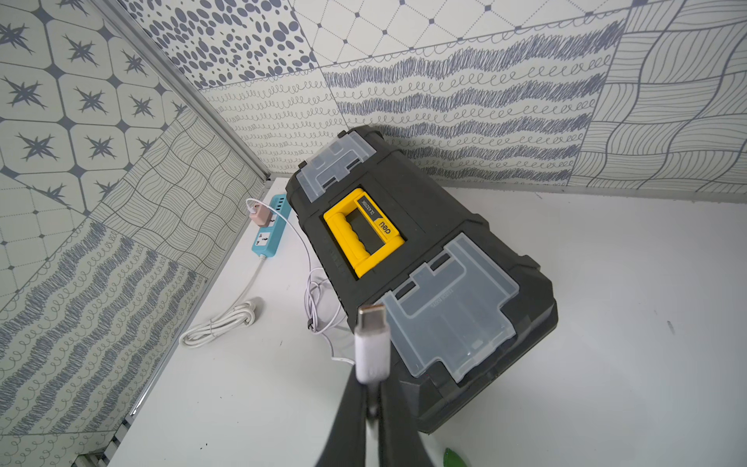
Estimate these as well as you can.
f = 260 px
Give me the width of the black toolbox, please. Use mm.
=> 185
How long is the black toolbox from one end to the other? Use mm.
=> 393
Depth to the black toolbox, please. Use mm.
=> 350
